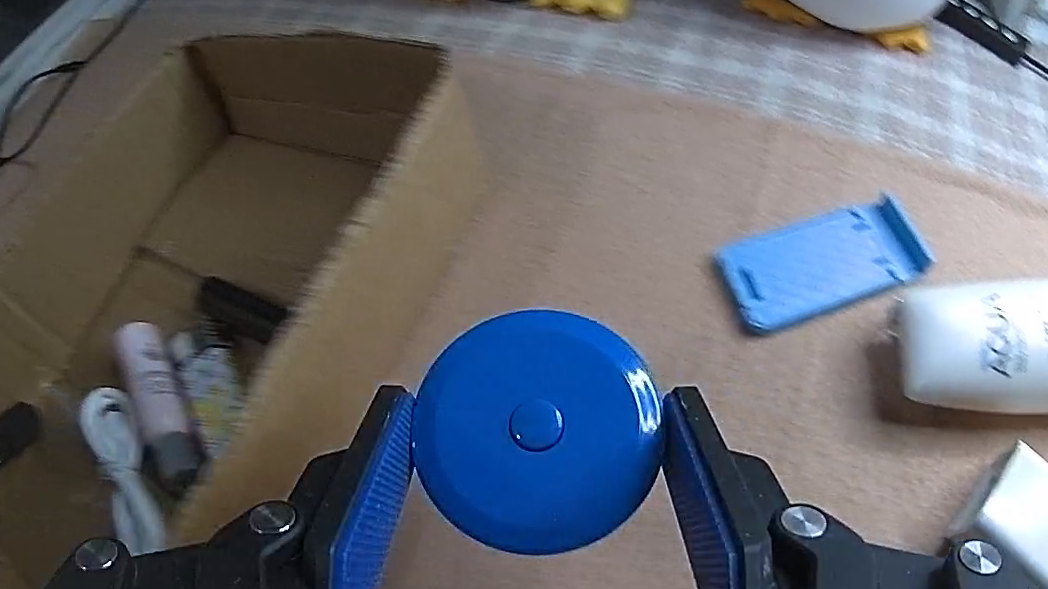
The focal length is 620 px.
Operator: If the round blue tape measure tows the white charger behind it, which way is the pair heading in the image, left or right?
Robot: Left.
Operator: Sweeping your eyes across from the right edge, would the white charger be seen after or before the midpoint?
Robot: Before.
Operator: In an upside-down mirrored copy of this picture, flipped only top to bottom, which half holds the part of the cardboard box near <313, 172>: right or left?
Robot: Left.
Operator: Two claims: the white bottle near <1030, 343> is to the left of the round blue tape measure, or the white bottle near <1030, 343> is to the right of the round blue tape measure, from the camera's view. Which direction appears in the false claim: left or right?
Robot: Left.
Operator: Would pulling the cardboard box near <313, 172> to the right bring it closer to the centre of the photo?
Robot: Yes.
